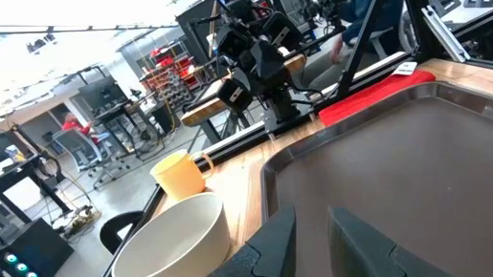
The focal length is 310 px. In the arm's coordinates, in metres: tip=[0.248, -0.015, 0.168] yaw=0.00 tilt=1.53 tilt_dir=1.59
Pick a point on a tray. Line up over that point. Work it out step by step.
Tray: pixel (459, 165)
Spot straight below the gripper: below the image
Error right in the image ≈ 0.136 m
Error up in the image ≈ 0.244 m
Image right, in the arm's axes = (cos(yaw), sin(yaw)) = (cos(0.00), sin(0.00)) = (1.000, 0.000)
Image up, in the arm's axes = (-sin(yaw), cos(yaw)) = (0.000, 1.000)
Move = error right × image right + error up × image up = 0.136 × (1.000, 0.000) + 0.244 × (0.000, 1.000) = (0.136, 0.244) m
Target = tip + move = (0.248, -0.015) + (0.136, 0.244) = (0.384, 0.229) m
Length of the move = √(0.136² + 0.244²) = 0.279 m
Already lined up (within 0.02 m)? 0.279 ≥ 0.02, so no
